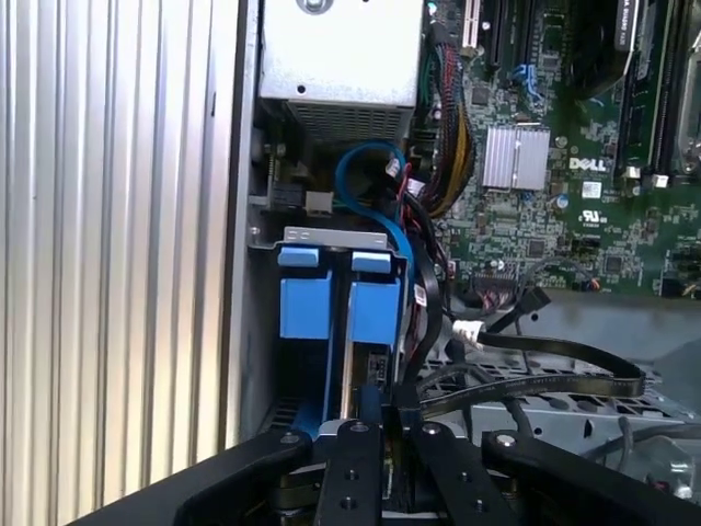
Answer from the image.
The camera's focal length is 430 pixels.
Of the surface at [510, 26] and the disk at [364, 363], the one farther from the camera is the surface at [510, 26].
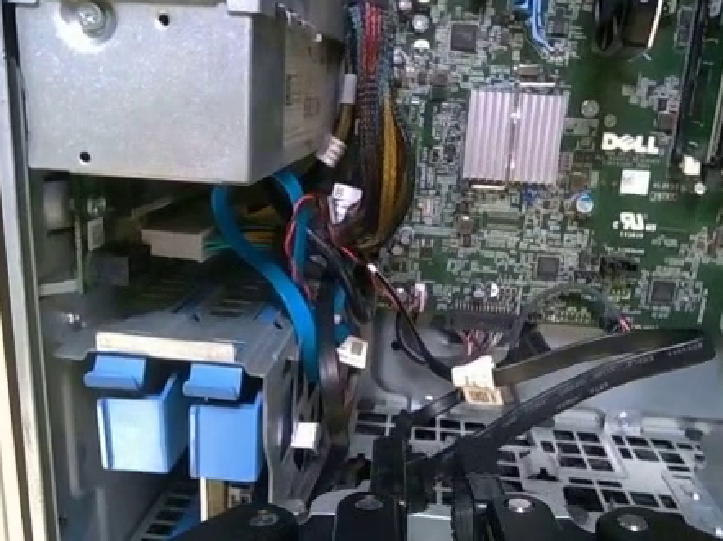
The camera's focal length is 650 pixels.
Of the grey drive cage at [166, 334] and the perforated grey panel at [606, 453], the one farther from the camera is the perforated grey panel.
